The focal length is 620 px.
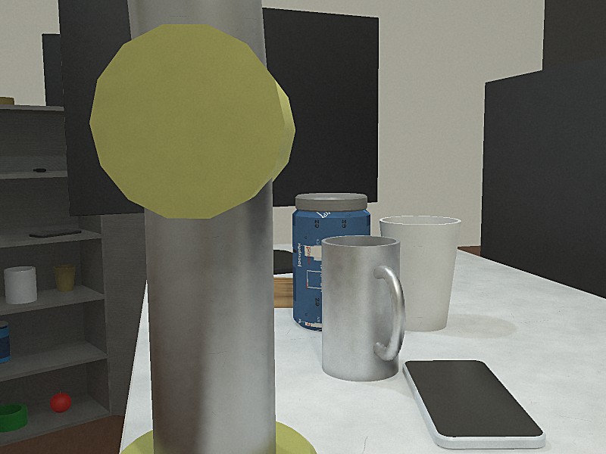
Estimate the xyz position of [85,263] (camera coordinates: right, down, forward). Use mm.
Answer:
(-727, 123, 2083)

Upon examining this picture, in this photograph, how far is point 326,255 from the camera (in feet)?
1.666

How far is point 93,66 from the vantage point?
0.882 m

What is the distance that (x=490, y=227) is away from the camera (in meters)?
1.313

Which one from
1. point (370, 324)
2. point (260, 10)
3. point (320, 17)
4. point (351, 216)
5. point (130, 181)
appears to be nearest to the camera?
point (130, 181)

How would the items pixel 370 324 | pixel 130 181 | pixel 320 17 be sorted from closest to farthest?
pixel 130 181, pixel 370 324, pixel 320 17

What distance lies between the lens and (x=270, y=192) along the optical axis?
29.2cm

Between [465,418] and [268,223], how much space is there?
21.8cm

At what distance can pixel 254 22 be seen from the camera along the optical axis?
274mm

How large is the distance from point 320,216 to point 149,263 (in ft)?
1.153

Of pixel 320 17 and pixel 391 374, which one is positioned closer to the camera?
pixel 391 374

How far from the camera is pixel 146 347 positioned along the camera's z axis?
0.595 meters

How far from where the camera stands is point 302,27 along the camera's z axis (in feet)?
3.277

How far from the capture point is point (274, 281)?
748 millimetres

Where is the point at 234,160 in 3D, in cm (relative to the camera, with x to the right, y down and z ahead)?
(-2.8, -2.7, 25.1)

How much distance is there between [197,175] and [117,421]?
1926 mm

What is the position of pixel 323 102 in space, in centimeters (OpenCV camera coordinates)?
(3.4, -20.6, 102.8)

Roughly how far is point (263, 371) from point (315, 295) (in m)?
0.345

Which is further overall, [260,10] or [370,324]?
[370,324]

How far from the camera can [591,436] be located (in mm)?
404

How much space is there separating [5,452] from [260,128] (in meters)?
1.878

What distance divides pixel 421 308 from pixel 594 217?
0.506 meters
